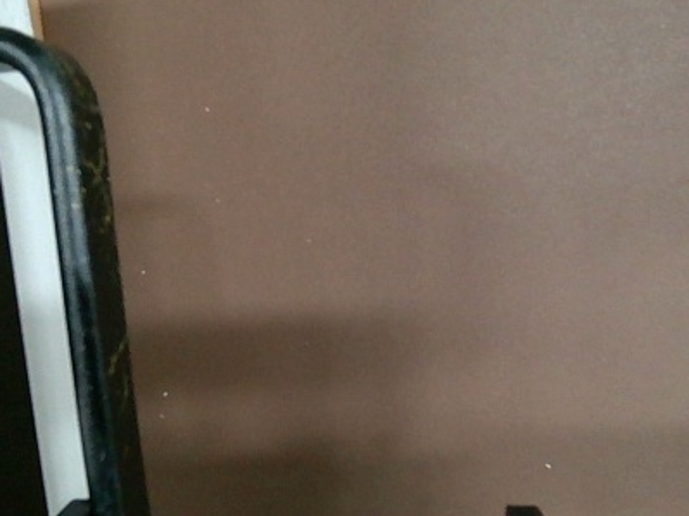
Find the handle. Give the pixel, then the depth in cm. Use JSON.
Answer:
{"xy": [88, 318], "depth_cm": 12.7}

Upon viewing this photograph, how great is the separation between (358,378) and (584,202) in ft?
0.38

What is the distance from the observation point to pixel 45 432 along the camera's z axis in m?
0.17

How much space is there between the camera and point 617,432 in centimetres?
26.5

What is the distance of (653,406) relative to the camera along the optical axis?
26.2 cm

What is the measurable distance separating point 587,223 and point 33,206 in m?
0.20

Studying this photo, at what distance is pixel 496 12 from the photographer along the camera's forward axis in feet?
0.86

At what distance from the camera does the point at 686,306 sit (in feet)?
0.84

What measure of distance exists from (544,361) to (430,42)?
5.32 inches

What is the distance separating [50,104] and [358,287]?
169 mm

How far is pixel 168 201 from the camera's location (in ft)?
0.96

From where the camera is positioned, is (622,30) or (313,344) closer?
(622,30)

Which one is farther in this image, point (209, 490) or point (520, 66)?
point (209, 490)

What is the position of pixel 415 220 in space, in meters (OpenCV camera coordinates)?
(0.029, -0.015, 0.273)

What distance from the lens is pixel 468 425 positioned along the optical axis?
276mm

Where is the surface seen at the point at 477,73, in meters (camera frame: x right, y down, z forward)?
(0.052, -0.072, 0.264)

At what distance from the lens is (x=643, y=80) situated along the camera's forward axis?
25.3 centimetres
